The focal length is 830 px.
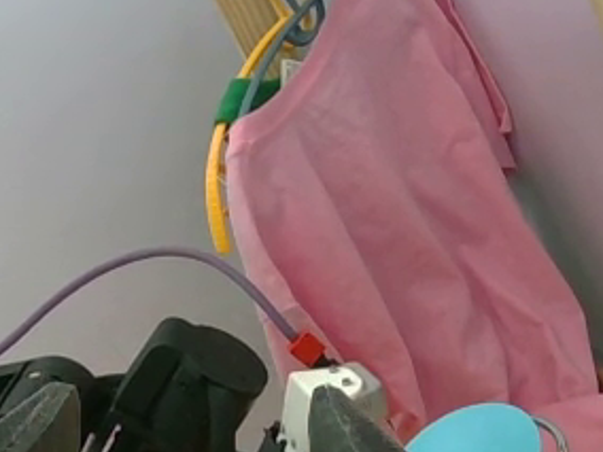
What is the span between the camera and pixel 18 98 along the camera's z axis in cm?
84.1

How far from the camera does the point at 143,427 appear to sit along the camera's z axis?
1.484ft

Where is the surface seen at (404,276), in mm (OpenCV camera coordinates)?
(94, 49, 777)

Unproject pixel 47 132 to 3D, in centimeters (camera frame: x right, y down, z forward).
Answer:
(-26.6, -9.7, 85.7)

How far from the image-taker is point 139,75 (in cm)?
87.7

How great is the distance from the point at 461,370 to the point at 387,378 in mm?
124

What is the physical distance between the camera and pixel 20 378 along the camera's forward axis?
486 mm

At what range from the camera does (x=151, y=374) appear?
0.450 m

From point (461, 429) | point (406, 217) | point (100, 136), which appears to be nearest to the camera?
point (461, 429)

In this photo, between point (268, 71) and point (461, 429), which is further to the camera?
point (268, 71)

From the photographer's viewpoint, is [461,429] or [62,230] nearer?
[461,429]

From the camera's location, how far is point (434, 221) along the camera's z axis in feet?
2.675

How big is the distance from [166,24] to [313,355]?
1.408 feet

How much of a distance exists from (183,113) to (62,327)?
0.894ft

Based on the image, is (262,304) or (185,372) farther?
(262,304)

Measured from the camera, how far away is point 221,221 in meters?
0.647

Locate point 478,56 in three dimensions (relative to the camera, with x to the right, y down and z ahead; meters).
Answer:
(0.173, -0.165, 0.849)

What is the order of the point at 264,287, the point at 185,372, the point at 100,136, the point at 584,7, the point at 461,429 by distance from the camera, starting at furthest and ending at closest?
the point at 100,136 > the point at 584,7 > the point at 264,287 > the point at 185,372 > the point at 461,429

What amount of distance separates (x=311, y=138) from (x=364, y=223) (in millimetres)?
98

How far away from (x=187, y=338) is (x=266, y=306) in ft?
0.601

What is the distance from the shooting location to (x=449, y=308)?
2.630 feet

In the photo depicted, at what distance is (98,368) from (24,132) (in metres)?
0.275

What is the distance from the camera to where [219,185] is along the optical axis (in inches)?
25.43
